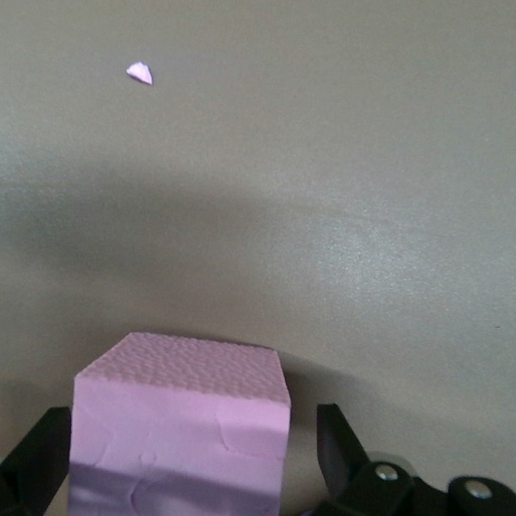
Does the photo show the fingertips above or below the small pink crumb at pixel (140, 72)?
below
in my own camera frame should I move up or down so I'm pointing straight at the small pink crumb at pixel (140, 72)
up
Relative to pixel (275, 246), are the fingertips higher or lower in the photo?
lower
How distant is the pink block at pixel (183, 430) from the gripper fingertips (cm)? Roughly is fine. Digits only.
6
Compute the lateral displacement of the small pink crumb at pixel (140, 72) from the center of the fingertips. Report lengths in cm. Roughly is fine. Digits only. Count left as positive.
+2
